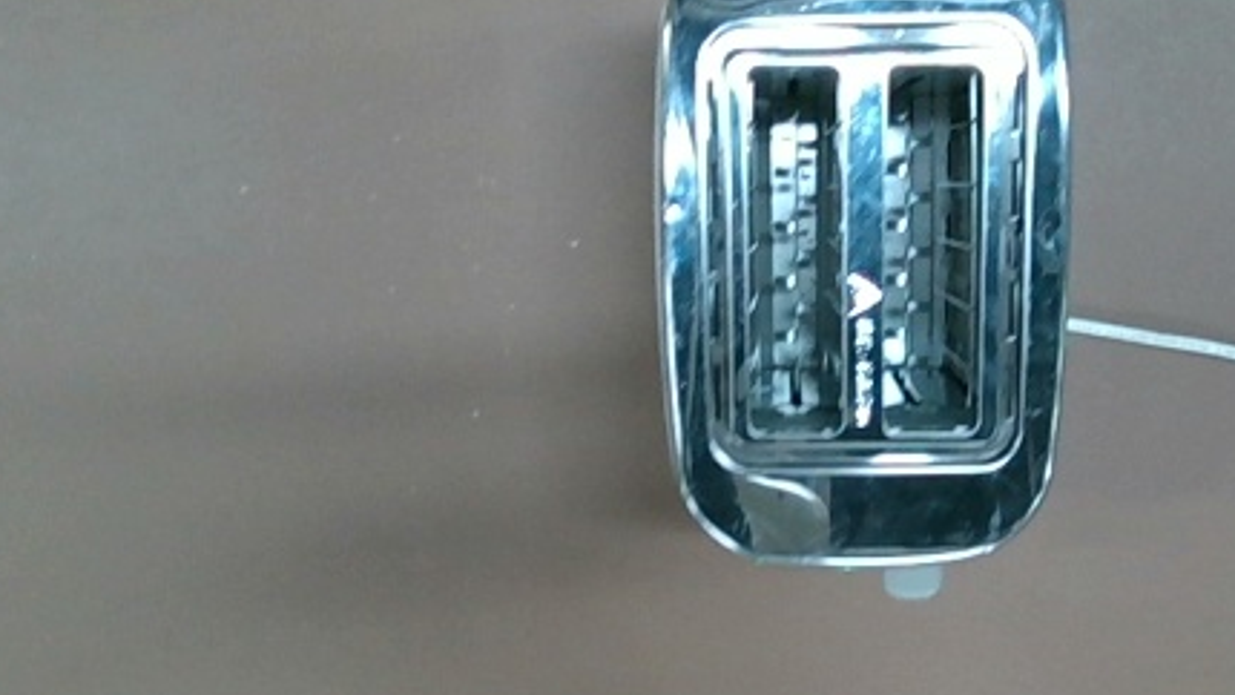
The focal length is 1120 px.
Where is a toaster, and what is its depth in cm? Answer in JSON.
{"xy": [865, 242], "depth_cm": 41.7}
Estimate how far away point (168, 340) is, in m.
0.612
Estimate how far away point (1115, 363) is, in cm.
59.8
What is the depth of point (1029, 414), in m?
0.426
